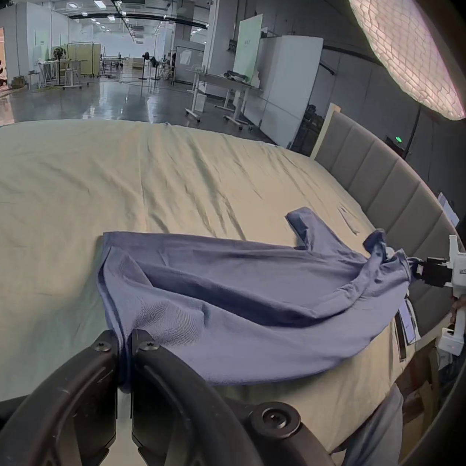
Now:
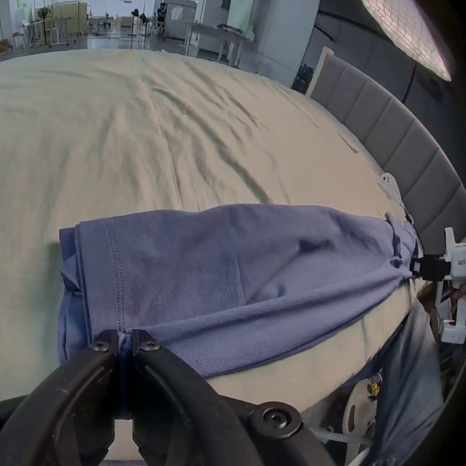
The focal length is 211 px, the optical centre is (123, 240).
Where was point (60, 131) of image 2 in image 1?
[58, 296]
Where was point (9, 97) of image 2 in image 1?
[11, 213]
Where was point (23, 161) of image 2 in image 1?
[29, 334]
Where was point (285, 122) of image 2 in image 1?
[282, 234]
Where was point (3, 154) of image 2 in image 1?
[11, 317]
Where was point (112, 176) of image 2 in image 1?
hidden
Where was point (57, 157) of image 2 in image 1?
[57, 336]
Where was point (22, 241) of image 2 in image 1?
hidden
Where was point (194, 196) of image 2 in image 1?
hidden
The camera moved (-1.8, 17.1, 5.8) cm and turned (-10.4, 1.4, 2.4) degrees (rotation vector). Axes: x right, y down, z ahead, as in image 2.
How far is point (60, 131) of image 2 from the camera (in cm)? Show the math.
Same point in image 1: (58, 296)
Lens distortion: too large to triangulate
Estimated depth ≈ 23.8 cm
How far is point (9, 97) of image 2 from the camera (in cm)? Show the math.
Same point in image 1: (11, 213)
Lens distortion: too large to triangulate
Estimated depth ≈ 32.1 cm
